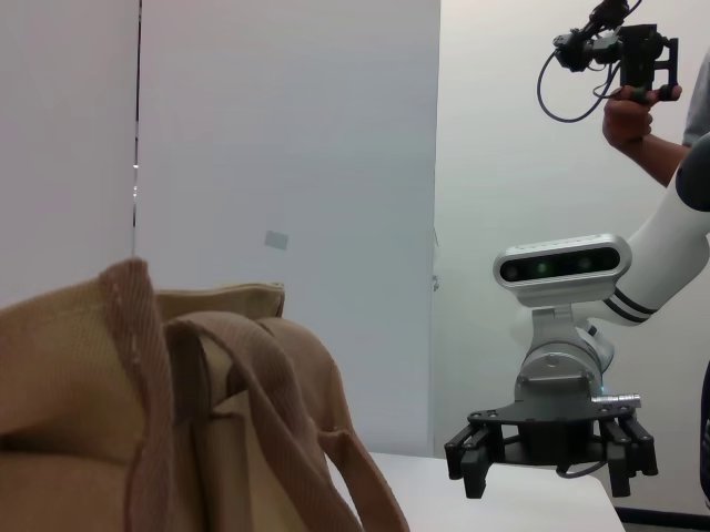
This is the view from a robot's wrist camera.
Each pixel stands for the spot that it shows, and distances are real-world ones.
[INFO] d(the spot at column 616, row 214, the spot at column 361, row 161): 1286 mm
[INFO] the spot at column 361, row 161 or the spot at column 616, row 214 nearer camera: the spot at column 361, row 161
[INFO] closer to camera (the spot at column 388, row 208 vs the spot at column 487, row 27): the spot at column 388, row 208
